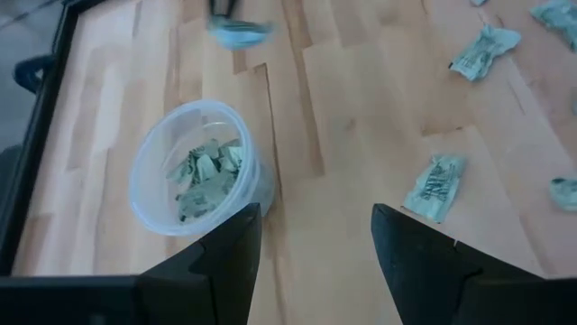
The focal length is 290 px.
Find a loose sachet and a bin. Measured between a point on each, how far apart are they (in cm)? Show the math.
Loose sachet: pixel (435, 184), depth ≈ 22.7 cm
Bin: pixel (195, 167), depth ≈ 24.6 cm
Offset in the image plane ≈ 19.4 cm
Depth offset = 24.6 - 22.7 = 1.9 cm
Total distance = √(offset in the image plane² + depth offset²) = √(19.4² + 1.9²) = 19.5 cm
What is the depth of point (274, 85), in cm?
32.3
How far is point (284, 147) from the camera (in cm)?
29.0
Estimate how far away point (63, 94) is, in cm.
46.1
